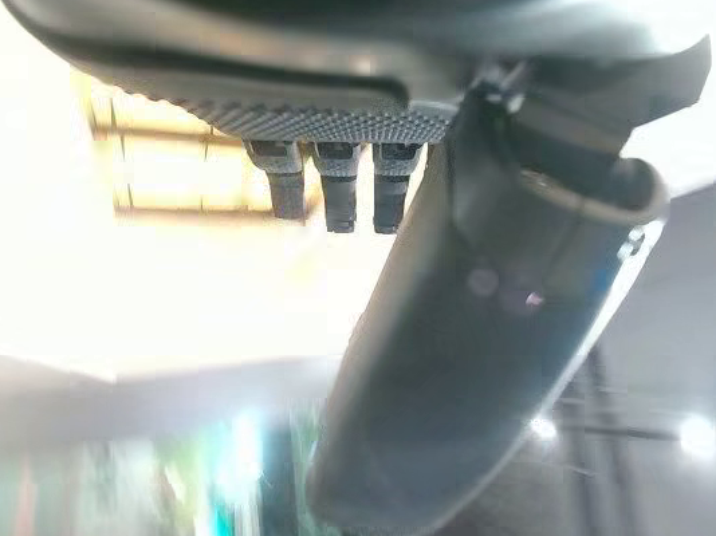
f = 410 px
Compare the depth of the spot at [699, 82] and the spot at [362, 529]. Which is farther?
It would be the spot at [362, 529].
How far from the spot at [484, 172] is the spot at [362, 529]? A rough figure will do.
Straight line: 8 cm.
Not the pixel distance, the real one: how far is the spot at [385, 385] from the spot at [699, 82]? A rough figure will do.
It comes to 6 cm.
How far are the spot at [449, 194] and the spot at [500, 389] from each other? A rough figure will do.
Close to 3 cm.
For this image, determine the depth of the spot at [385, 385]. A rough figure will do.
About 7 cm.
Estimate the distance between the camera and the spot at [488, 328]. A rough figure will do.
6 cm from the camera.
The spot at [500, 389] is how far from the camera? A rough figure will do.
That's 7 cm.
